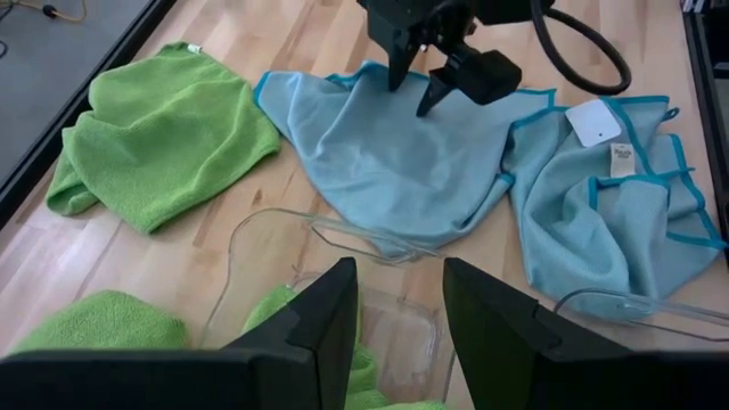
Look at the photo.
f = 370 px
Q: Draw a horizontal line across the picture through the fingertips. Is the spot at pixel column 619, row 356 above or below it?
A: Below.
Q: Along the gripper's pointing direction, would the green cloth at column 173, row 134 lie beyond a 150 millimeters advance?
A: Yes.
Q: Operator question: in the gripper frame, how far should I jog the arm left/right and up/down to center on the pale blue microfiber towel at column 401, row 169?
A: 23 millimeters to the right; 35 millimeters down.
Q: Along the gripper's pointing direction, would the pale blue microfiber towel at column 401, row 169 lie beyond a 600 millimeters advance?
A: No.
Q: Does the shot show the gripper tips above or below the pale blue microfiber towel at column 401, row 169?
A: Below.
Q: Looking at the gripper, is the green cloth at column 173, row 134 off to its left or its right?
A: Left.
